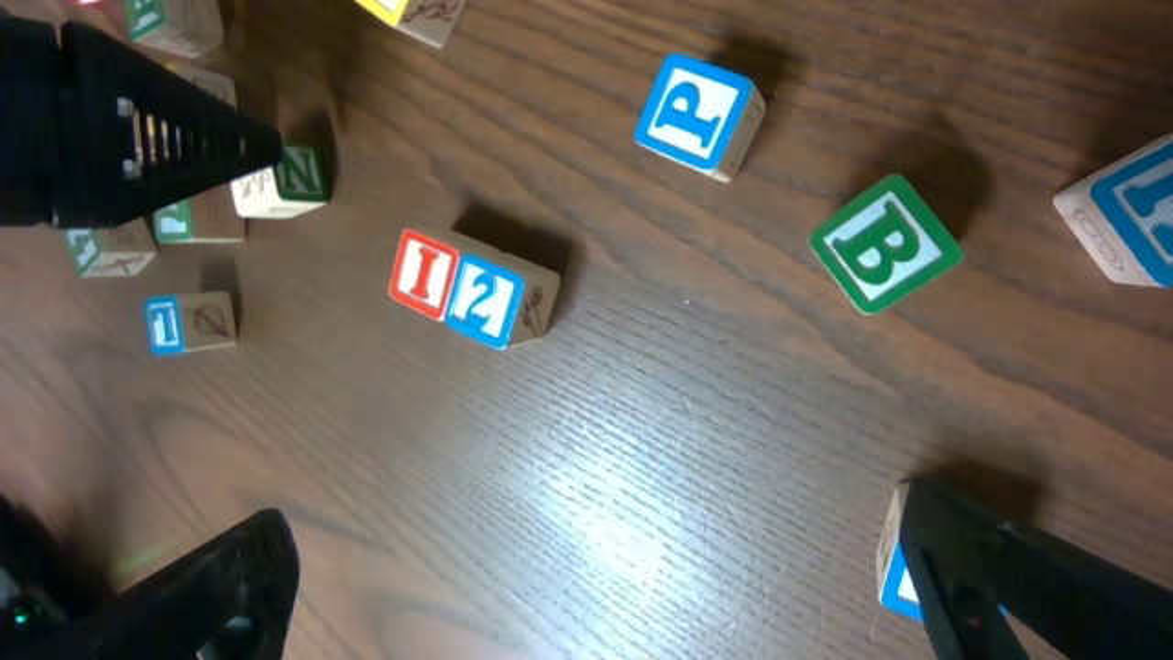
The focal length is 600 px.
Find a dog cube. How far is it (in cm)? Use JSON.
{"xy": [189, 318], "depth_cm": 31.2}
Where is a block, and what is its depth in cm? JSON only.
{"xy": [702, 116], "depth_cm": 18.3}
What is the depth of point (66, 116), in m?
0.197
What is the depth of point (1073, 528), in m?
0.179
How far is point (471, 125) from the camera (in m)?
0.253
